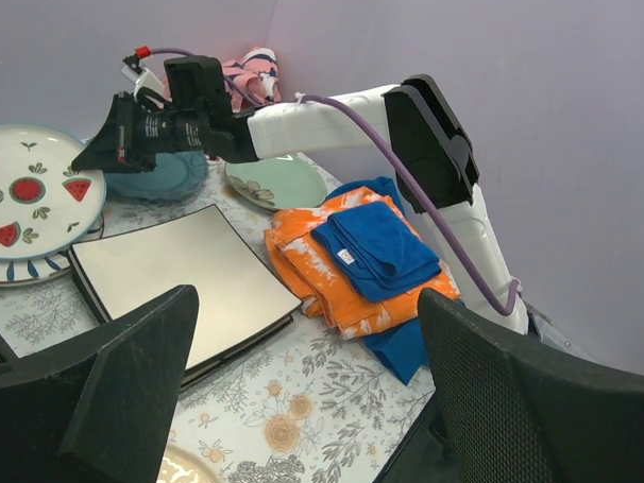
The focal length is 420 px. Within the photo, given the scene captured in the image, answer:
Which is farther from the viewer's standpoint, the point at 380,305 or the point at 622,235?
the point at 622,235

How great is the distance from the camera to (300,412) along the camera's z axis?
49.2cm

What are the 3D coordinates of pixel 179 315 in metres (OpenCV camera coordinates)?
(-0.045, 0.024, 0.130)

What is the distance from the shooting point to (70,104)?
2.259 feet

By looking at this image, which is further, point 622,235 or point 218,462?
point 622,235

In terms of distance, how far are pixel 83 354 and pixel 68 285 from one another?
497 mm

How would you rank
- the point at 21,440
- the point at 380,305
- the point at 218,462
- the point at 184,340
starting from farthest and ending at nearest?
the point at 380,305, the point at 218,462, the point at 184,340, the point at 21,440

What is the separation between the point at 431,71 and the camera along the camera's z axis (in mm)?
748

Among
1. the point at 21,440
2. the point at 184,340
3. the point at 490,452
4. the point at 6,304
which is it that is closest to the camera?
the point at 21,440

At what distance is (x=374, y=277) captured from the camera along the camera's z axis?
60.1 centimetres

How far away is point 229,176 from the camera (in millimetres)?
749

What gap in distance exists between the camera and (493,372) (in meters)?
0.088

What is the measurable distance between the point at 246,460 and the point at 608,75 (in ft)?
2.280

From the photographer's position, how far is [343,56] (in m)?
0.840

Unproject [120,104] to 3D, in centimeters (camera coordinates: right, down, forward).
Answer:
(-26.8, -18.2, 54.4)

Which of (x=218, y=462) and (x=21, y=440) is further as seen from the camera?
(x=218, y=462)

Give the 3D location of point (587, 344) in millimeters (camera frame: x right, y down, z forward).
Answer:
(475, 185, 753)

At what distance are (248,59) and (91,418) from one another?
91.6cm

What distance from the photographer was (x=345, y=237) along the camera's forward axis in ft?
2.078

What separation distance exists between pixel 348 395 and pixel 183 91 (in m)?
0.437

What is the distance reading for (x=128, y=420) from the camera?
0.309ft

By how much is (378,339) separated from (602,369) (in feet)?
1.719
